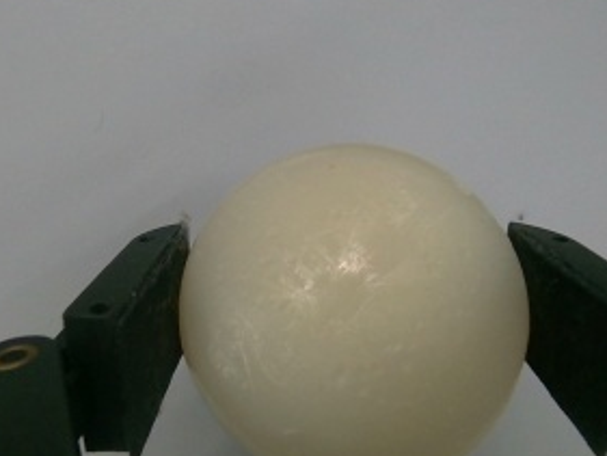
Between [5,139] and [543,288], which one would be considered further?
[5,139]

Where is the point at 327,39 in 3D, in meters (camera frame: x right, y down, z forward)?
(0.010, -0.078, 0.192)

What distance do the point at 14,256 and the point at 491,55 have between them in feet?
0.631

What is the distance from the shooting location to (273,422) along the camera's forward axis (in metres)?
0.072

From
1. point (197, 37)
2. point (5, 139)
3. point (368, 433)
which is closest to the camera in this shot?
point (368, 433)

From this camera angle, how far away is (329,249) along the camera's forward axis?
0.077 metres

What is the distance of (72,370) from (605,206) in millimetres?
167

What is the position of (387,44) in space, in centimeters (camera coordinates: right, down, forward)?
(3.4, -7.5, 19.2)

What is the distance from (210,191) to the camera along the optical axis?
0.529 ft

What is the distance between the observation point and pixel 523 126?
0.572ft

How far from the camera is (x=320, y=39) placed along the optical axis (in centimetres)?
19.2

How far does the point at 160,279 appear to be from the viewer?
81 mm

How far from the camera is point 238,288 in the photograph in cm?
7.8

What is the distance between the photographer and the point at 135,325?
0.070 metres

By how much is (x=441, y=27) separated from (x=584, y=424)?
168 millimetres

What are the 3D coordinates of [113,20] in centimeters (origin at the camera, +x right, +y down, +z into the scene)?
(-8.1, -8.9, 19.7)

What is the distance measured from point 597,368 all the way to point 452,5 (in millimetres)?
176

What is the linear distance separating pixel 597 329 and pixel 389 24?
16.0 cm

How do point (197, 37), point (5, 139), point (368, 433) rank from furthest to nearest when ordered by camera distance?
point (197, 37)
point (5, 139)
point (368, 433)

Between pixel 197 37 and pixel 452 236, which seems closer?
pixel 452 236

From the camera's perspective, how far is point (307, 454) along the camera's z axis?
7.1 centimetres

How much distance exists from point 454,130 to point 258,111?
0.241ft

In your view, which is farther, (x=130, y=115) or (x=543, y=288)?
(x=130, y=115)
